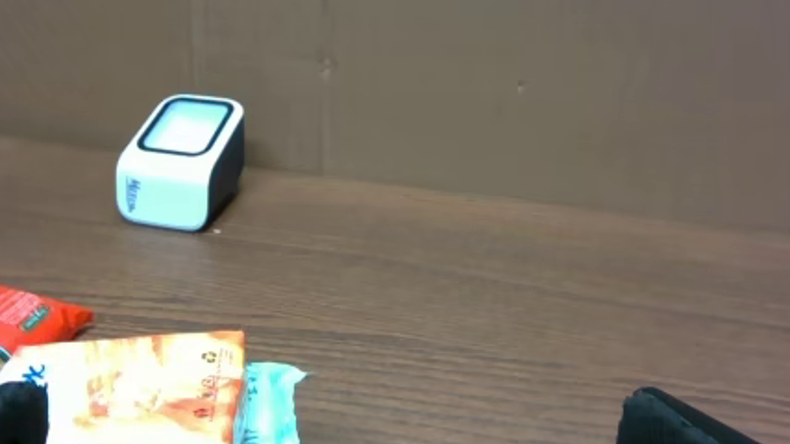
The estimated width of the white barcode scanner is 0.115 meters.
